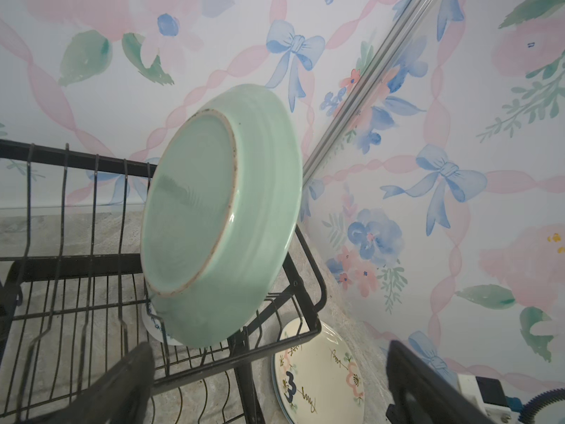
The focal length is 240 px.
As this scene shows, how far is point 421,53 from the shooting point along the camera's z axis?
0.563m

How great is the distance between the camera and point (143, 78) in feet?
1.237

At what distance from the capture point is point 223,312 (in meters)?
0.140

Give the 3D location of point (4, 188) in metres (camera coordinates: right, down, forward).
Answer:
(-0.459, -0.037, 0.366)

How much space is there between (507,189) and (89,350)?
0.743 metres

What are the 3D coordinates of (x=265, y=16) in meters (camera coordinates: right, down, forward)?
(-0.030, -0.316, 0.416)

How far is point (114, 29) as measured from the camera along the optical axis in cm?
32.1

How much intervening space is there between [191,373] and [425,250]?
575 mm

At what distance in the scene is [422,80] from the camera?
22.26 inches

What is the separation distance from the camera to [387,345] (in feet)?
2.121

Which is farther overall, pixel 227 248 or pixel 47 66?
pixel 47 66

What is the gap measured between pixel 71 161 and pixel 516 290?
709 millimetres

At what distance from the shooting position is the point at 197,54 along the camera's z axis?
15.67 inches

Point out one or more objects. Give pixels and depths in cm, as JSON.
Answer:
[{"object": "pale green plate", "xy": [223, 212], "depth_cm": 14.3}]

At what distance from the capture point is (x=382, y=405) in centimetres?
50.1

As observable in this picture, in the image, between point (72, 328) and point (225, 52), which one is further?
point (225, 52)

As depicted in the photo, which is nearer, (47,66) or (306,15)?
(47,66)

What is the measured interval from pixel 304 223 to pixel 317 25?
521mm
